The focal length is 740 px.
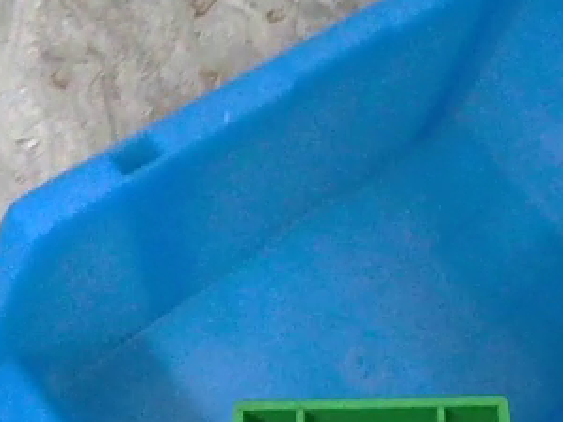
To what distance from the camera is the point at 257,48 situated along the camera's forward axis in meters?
0.344

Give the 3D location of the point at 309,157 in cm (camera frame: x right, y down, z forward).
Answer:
(1.0, -1.8, 25.6)

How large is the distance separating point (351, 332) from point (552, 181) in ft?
0.351

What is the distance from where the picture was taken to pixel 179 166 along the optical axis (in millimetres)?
196

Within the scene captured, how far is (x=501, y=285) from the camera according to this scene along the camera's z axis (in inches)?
11.91

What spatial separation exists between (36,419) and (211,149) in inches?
3.59

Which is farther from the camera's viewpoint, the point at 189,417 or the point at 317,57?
the point at 189,417

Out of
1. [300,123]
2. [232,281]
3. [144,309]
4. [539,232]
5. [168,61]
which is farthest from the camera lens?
[168,61]

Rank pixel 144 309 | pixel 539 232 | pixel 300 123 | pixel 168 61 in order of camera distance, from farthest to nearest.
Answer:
1. pixel 168 61
2. pixel 539 232
3. pixel 144 309
4. pixel 300 123

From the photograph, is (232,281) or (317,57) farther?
(232,281)

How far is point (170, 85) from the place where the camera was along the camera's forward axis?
33.0 cm

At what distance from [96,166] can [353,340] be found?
138 millimetres

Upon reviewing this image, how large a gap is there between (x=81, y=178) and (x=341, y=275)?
0.138 m

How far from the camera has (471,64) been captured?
29.2 cm

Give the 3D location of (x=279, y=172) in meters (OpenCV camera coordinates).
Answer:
(0.000, -0.012, 0.248)

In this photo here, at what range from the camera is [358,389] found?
0.913 ft

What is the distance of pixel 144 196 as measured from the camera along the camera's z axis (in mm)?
197

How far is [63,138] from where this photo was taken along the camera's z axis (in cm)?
31.3

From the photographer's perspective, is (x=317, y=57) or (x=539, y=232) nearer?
(x=317, y=57)

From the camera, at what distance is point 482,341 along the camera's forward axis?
0.292 m

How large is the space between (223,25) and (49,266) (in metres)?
0.186

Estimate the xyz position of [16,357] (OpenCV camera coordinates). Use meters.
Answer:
(-0.077, 0.043, 0.220)

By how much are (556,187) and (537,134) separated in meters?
0.024
